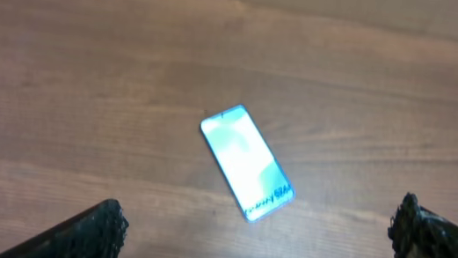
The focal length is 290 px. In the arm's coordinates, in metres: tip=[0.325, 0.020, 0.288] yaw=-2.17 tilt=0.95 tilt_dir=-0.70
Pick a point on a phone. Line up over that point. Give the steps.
Phone: pixel (251, 170)
Going straight down, the gripper lands at: (227, 250)
Offset right in the image ≈ 0.026 m
Offset up in the image ≈ 0.102 m
Image right, in the arm's axes = (cos(yaw), sin(yaw)) = (cos(-2.17), sin(-2.17)) = (-0.564, -0.826)
Image up, in the arm's axes = (-sin(yaw), cos(yaw)) = (0.826, -0.564)
Move = offset right · image right + offset up · image up = 0.026 · (-0.564, -0.826) + 0.102 · (0.826, -0.564) = (0.070, -0.079) m
Target = tip + move = (0.325, 0.020) + (0.070, -0.079) = (0.395, -0.059) m
Distance to move = √(0.070² + (-0.079)²) = 0.106 m
Lined up already (within 0.02 m)? 0.106 ≥ 0.02, so no
